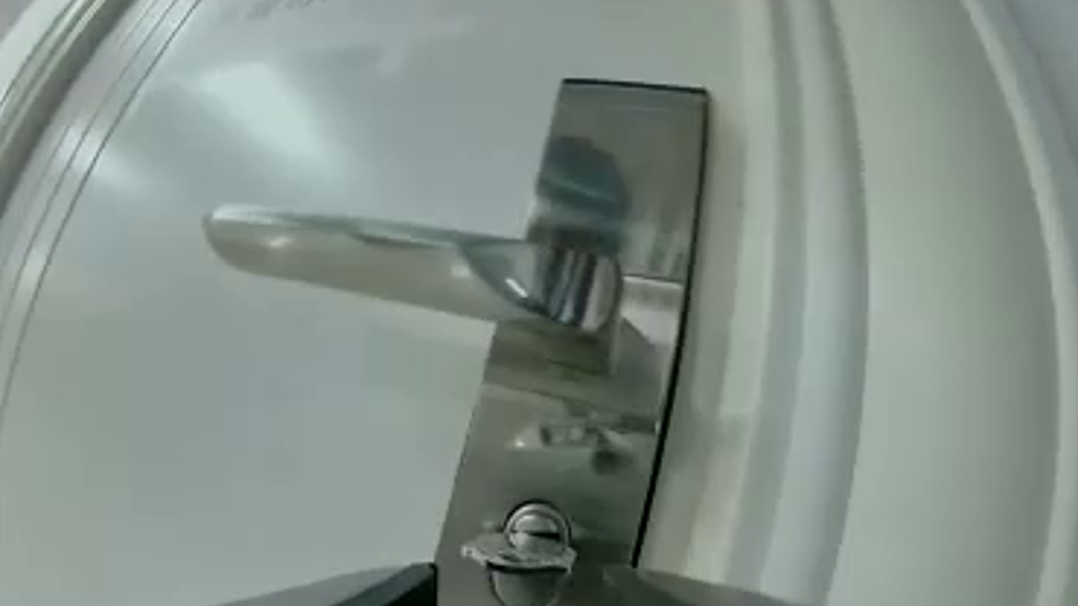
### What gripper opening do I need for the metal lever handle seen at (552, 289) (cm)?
2 cm

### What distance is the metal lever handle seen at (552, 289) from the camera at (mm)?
99 mm

